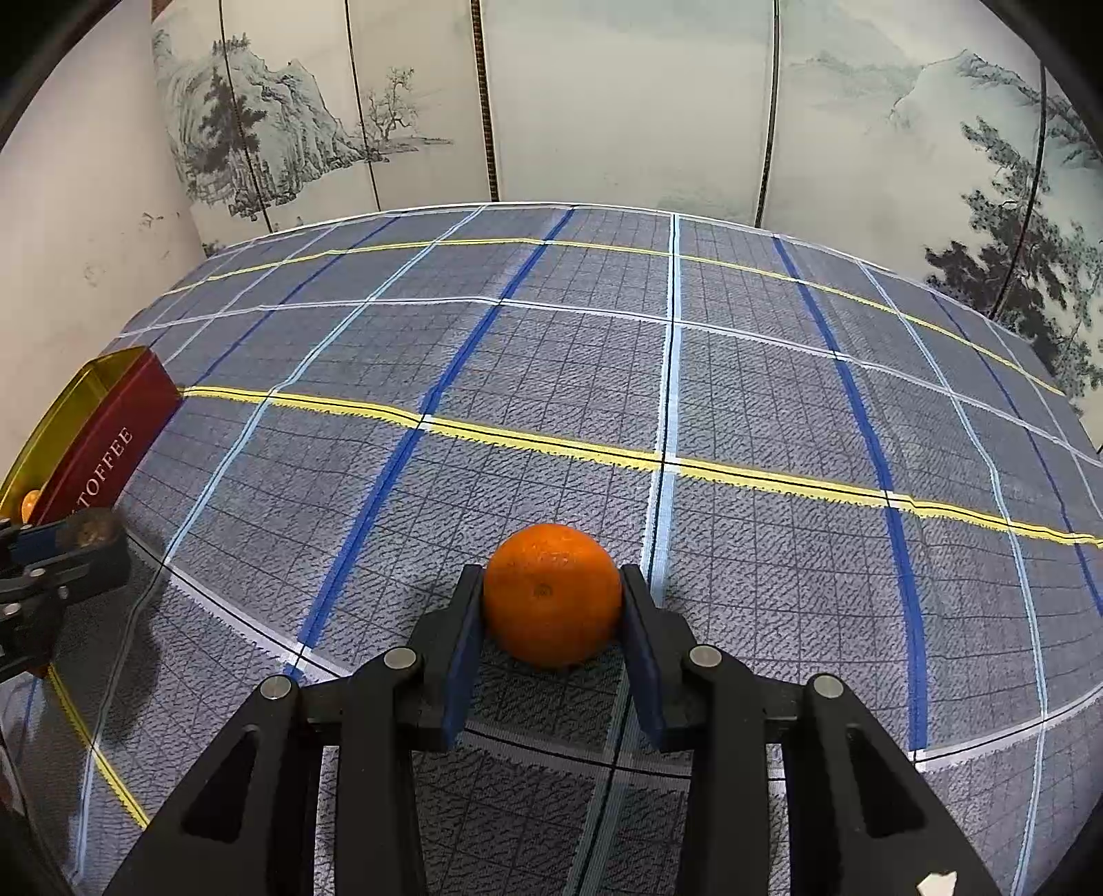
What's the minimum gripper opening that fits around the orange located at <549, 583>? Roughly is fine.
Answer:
About 3 centimetres across.
